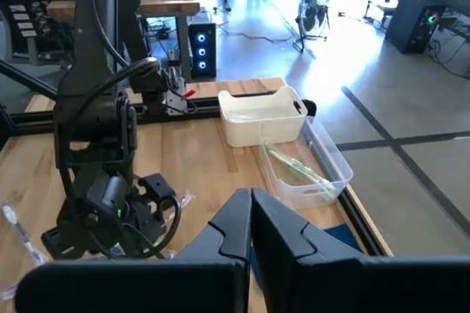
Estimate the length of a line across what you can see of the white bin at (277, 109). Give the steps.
Physical span: about 20.3 cm
Edges: (222, 120), (306, 110)
Span in pixels = sqrt((306 - 222)^2 + (120 - 110)^2) = 85 px
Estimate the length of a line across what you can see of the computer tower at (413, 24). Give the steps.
Physical span: about 43.6 cm
Edges: (393, 16), (432, 32)
Span in pixels = sqrt((432 - 393)^2 + (32 - 16)^2) = 42 px
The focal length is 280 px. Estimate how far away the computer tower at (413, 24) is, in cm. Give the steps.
Distance = focal length * physical span / span in pixels = 280 * 43.6 / 42 = 290.7 cm
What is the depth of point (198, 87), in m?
0.864
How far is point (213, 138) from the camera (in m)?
0.703
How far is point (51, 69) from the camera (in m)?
2.238
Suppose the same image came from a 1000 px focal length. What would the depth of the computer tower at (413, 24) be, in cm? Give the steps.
Distance = focal length * physical span / span in pixels = 1000 * 43.6 / 42 = 1038.1 cm
